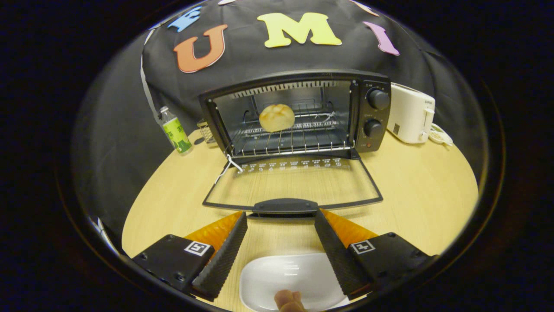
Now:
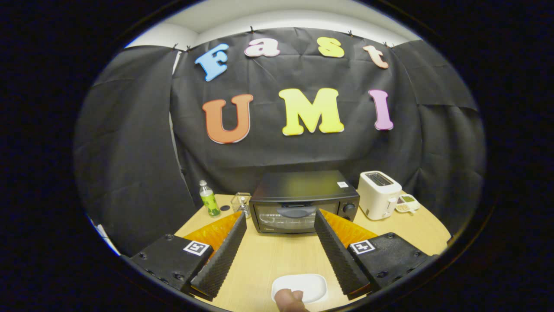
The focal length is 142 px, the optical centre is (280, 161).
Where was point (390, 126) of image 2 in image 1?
[396, 53]
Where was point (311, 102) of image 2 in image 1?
[297, 21]
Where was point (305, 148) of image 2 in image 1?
[296, 59]
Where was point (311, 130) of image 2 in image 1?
[301, 41]
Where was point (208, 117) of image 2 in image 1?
[179, 54]
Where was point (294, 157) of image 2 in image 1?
[282, 69]
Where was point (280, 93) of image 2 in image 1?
[259, 17]
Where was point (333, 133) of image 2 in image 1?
[329, 45]
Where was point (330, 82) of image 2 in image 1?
[317, 9]
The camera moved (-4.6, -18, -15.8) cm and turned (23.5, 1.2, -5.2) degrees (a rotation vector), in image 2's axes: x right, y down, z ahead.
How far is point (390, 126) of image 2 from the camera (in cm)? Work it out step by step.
Same point in image 1: (396, 53)
Lens distortion: too large to triangulate
Depth ≈ 68.6 cm
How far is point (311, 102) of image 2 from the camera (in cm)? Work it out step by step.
Same point in image 1: (297, 21)
Lens distortion: too large to triangulate
Depth ≈ 72.3 cm
